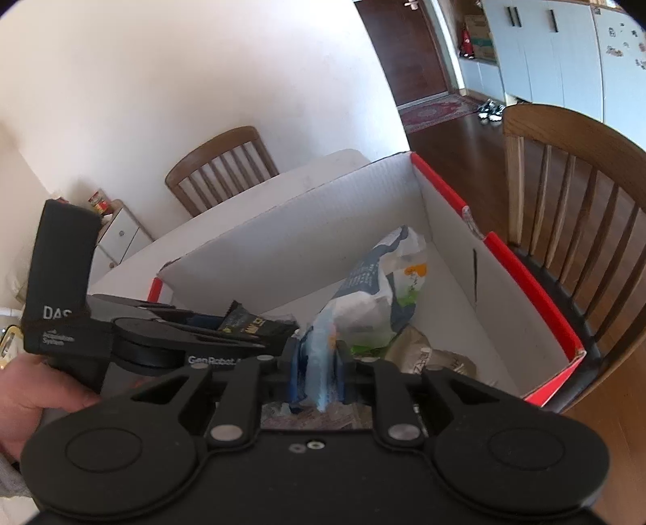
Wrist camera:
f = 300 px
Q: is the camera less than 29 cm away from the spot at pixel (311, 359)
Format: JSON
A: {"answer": true}
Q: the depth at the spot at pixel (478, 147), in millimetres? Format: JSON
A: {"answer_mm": 1674}
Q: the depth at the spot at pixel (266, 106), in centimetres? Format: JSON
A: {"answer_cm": 102.9}
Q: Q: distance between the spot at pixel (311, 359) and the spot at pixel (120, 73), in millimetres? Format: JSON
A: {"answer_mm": 1323}
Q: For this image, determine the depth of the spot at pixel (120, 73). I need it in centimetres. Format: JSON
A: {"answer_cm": 78.9}
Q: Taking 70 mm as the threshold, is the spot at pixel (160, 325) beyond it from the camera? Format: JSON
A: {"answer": true}
